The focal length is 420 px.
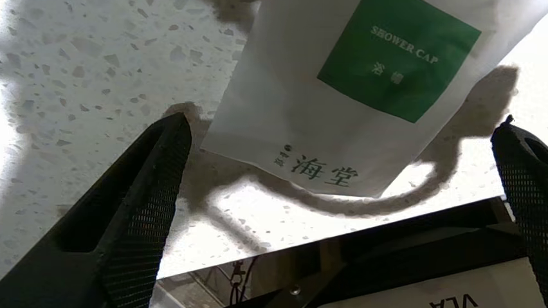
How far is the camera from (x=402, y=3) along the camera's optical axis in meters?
0.090

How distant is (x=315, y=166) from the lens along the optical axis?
123 mm

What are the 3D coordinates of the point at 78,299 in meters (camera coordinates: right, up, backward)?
(-0.034, -0.025, -0.075)

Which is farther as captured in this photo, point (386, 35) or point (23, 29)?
point (23, 29)

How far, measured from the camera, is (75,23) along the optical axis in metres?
0.119

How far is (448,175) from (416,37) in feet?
0.263

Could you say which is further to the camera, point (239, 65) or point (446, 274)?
point (446, 274)

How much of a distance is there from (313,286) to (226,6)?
12.30 inches

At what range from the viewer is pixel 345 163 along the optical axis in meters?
0.121

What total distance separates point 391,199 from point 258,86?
8.4 cm

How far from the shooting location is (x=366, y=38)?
0.095 metres

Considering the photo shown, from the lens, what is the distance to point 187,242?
7.36 inches

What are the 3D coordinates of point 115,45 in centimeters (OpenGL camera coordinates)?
(-4.5, 3.1, -12.3)

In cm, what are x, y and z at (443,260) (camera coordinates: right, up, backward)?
(14.2, -8.9, -33.9)

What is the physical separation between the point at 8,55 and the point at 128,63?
0.110 feet

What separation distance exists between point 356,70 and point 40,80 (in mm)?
95

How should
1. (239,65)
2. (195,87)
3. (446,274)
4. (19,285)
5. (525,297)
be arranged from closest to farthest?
(19,285) < (239,65) < (195,87) < (525,297) < (446,274)

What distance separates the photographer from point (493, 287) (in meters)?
0.298

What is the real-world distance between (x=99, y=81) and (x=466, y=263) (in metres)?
0.305

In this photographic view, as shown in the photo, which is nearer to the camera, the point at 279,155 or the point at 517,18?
the point at 517,18

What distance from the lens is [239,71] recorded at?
111 mm

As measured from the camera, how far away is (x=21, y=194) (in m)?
0.167

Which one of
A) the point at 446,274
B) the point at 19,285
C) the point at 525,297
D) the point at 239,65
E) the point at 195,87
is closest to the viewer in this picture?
the point at 19,285
